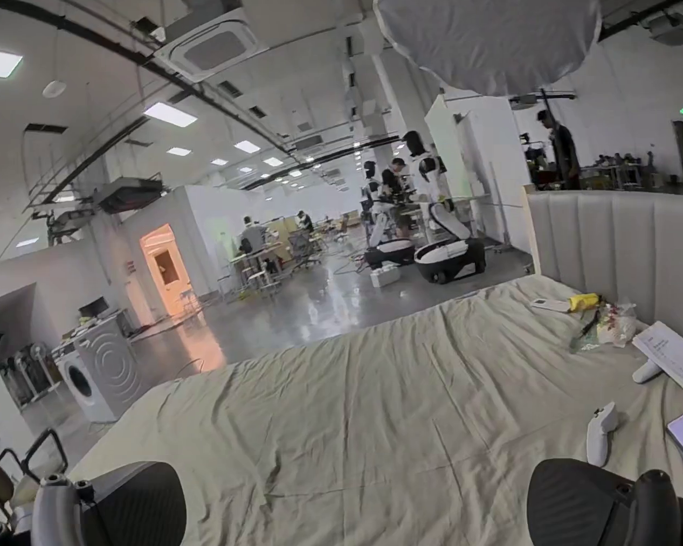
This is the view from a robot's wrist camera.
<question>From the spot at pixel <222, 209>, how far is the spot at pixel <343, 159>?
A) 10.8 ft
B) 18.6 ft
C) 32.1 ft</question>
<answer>A</answer>
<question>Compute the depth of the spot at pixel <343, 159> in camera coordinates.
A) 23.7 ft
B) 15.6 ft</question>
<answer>A</answer>
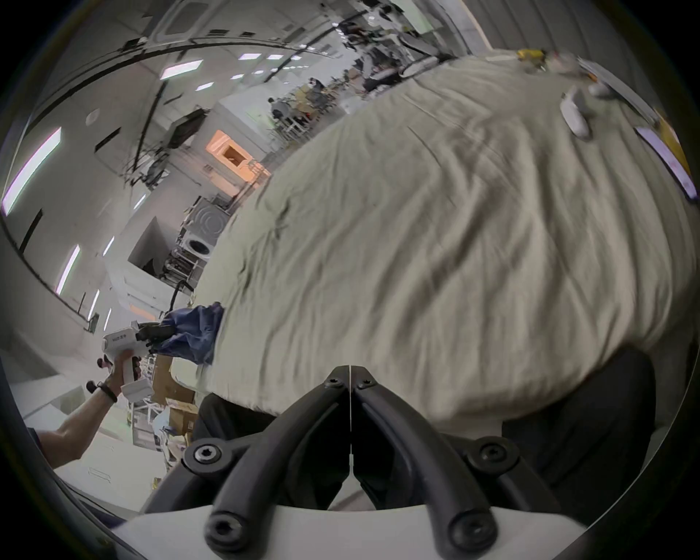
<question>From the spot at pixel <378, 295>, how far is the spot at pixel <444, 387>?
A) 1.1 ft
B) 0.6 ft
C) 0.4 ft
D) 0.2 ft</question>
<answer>C</answer>
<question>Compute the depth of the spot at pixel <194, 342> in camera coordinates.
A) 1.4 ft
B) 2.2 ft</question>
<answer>A</answer>
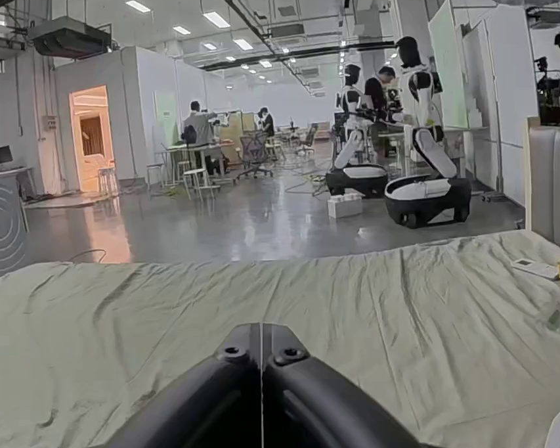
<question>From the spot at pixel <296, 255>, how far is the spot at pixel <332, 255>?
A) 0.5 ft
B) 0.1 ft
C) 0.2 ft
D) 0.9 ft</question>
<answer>D</answer>
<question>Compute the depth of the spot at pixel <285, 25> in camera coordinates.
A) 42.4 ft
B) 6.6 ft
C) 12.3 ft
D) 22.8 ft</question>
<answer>D</answer>
